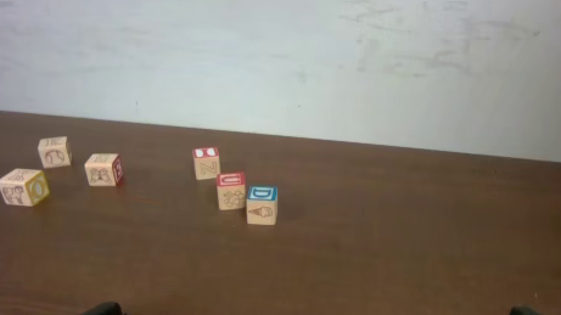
**Question:** Tell me the distance from the camera to the spot at pixel (195, 57). Use centimeters.
**Answer:** 61.5 centimetres

**Question:** How far back from the lens is the spot at pixel (1, 231), in centimeters?
**Answer:** 41.1 centimetres

**Question:** Measure how far the spot at pixel (56, 100) and the spot at pixel (21, 202) are from each other. Use centimeters.
**Answer:** 29.2 centimetres

**Question:** Camera distance of the spot at pixel (400, 214), in centimeters?
**Answer:** 44.7 centimetres

**Question:** camera to the spot at pixel (56, 100) distance pls
Use centimeters.
**Answer:** 69.2 centimetres

**Question:** Camera-to-spot at pixel (424, 299) range, in centimeters?
**Answer:** 32.6 centimetres

**Question:** i need the depth for the spot at pixel (21, 202)
Use centimeters.
**Answer:** 45.3 centimetres

